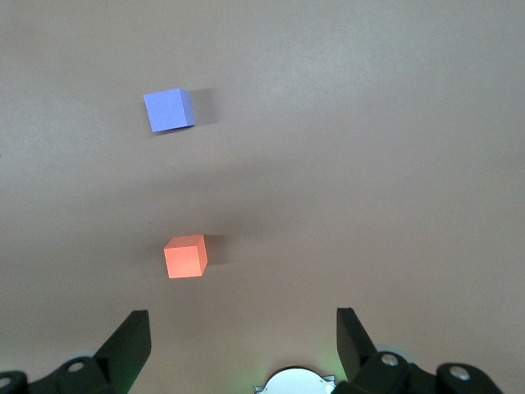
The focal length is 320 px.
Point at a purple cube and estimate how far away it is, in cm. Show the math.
Pixel: (170, 111)
Endpoints: (147, 114), (192, 105)
Span in the image = √((192 − 147)² + (114 − 105)²) = 46 px
Physical span ≈ 7.6 cm
Depth = focal length × physical span ÷ span in the image = 320 × 7.6 ÷ 46 = 52.9 cm
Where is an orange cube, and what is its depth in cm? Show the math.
Pixel: (186, 257)
Endpoints: (165, 259), (206, 254)
Span in the image = √((206 − 165)² + (259 − 254)²) = 41 px
Physical span ≈ 7.8 cm
Depth = focal length × physical span ÷ span in the image = 320 × 7.8 ÷ 41 = 60.9 cm
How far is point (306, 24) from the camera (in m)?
0.528
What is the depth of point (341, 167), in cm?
58.9
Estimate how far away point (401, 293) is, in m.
0.654
